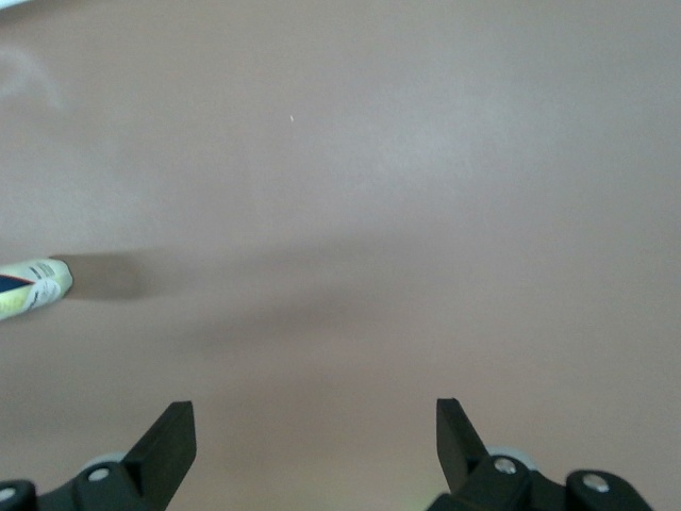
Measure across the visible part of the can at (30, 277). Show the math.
True span ≈ 7.1 cm
Endpoints: (27, 261), (38, 307)
Span in the image = √((38 − 27)² + (307 − 261)²) = 47 px
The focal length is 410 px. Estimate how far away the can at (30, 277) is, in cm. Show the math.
Distance from the camera = focal length × true span ÷ span in the image = 410 × 7.1 ÷ 47 = 61.9 cm
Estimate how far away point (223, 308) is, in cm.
66.9
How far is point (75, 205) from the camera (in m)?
0.654
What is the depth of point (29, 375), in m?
0.709
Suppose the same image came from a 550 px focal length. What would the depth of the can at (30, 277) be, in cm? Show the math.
Distance from the camera = focal length × true span ÷ span in the image = 550 × 7.1 ÷ 47 = 83.1 cm
